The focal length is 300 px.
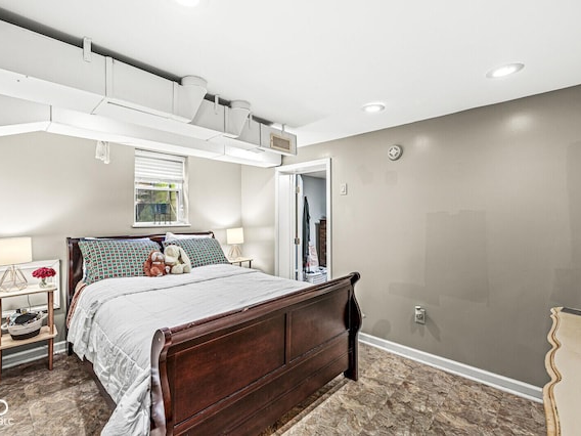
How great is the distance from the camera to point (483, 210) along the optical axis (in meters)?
2.68

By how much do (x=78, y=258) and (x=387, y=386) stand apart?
3297 millimetres

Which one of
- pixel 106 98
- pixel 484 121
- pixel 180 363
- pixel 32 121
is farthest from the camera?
pixel 484 121

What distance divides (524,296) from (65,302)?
432 cm

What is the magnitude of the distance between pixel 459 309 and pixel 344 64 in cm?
238

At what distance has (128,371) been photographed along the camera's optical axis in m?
1.61

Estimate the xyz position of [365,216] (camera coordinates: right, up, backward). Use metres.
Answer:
(0.87, 0.02, -3.47)

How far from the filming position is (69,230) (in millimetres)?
3094

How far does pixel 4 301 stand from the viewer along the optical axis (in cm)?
272

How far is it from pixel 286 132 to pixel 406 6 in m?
1.93

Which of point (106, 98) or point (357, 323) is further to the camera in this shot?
point (357, 323)

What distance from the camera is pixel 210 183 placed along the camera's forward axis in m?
4.44

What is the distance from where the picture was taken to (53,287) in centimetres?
273

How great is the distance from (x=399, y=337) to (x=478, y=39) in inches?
108

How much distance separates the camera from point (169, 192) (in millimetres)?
4126

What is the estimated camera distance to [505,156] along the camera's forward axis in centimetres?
257

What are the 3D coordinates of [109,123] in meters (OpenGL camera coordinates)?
(-1.65, 0.86, -2.64)

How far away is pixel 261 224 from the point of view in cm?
460

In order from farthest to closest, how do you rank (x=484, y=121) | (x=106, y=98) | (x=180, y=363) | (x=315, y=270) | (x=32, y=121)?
(x=315, y=270) → (x=484, y=121) → (x=32, y=121) → (x=106, y=98) → (x=180, y=363)

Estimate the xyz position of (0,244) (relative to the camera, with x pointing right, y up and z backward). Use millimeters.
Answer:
(-2469, -222, -2435)

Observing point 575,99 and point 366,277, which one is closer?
point 575,99

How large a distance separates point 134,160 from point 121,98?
6.66 feet

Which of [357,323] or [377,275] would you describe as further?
[377,275]
